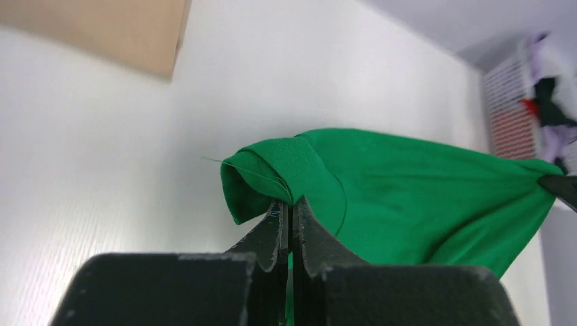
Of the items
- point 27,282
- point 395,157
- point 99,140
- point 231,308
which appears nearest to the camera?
point 231,308

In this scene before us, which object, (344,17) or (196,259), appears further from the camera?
(344,17)

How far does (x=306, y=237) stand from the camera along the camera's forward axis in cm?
9.0

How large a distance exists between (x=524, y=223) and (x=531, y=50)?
0.392 meters

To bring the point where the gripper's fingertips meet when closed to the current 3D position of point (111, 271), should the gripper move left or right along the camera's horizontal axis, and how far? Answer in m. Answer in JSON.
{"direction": "left", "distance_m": 0.020}

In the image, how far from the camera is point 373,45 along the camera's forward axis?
516 mm

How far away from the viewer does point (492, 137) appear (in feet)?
2.115

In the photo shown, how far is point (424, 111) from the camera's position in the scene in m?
0.553

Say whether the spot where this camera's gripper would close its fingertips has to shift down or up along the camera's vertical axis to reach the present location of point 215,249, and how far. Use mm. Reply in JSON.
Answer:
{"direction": "down", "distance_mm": 75}

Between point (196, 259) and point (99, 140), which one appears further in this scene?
point (99, 140)

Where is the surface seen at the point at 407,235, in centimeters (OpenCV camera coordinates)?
(15.1, 9.3, 39.0)

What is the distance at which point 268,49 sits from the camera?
40.5cm

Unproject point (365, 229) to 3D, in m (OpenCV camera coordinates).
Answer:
(0.089, 0.081, 0.368)

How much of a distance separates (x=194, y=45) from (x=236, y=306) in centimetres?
37.9

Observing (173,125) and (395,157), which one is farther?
(395,157)

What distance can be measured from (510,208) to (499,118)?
1.014 feet

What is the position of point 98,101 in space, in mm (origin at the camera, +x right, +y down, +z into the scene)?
(-197, -65, 293)

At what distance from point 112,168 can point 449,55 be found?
2.200ft

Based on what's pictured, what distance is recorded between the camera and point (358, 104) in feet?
1.538

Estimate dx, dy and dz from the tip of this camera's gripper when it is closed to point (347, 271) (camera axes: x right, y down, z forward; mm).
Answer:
(8, -5, -116)

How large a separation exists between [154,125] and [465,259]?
0.420 m

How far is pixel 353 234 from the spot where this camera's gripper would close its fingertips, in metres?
0.234

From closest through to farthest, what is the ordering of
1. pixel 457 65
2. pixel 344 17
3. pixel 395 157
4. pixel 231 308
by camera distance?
pixel 231 308, pixel 395 157, pixel 344 17, pixel 457 65

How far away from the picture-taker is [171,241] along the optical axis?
0.992ft

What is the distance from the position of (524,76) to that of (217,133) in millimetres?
611

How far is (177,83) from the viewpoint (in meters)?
0.335

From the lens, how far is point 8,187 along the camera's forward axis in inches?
9.79
